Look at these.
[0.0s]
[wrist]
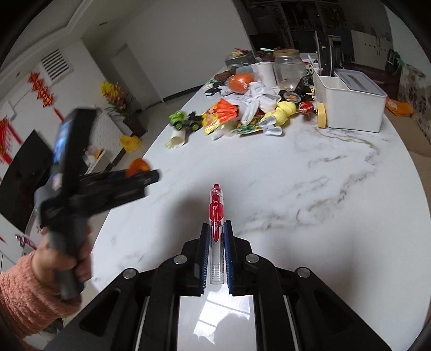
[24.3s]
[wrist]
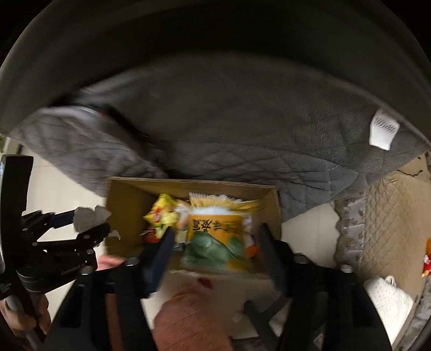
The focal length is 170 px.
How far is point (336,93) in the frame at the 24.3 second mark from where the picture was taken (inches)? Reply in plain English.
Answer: Somewhere near 2.8 inches.
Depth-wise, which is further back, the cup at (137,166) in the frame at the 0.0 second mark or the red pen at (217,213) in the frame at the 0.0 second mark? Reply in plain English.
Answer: The cup is deeper.
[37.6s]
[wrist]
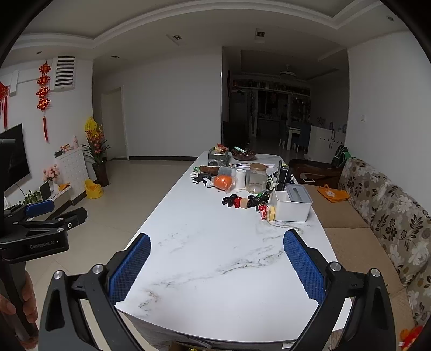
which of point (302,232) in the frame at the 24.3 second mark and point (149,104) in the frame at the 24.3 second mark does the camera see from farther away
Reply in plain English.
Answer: point (302,232) in the frame at the 24.3 second mark
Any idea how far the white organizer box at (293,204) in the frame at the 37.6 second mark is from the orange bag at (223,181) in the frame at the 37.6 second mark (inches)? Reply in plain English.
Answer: Approximately 15.7 inches.
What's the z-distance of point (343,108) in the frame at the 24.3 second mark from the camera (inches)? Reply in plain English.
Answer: The camera is 3.3 inches from point (343,108) in the frame at the 24.3 second mark.
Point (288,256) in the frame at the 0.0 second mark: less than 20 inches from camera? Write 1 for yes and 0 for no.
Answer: 1
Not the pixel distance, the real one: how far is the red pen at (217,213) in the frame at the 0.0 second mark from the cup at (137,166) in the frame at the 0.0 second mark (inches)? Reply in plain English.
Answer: Looks like 5.8 inches.
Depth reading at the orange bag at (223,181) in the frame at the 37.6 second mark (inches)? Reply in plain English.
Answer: Looks like 35.6 inches.
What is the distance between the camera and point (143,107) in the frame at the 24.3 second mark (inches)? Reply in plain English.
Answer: The depth is 4.2 inches.
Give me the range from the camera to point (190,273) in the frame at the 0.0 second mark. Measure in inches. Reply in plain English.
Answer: Approximately 2.9 inches.
